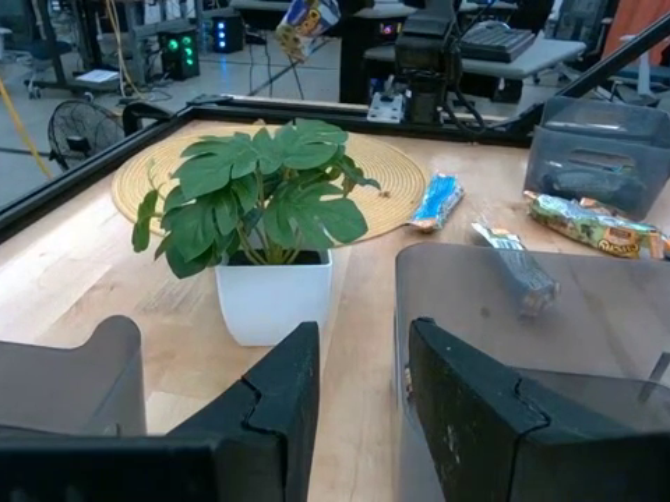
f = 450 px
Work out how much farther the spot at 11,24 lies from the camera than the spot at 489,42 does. 2557 mm.
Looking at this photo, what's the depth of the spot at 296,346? 88 mm.
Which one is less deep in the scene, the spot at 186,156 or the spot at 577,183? The spot at 186,156.
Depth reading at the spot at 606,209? 457 mm.
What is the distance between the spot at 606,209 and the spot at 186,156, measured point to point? 416 mm.
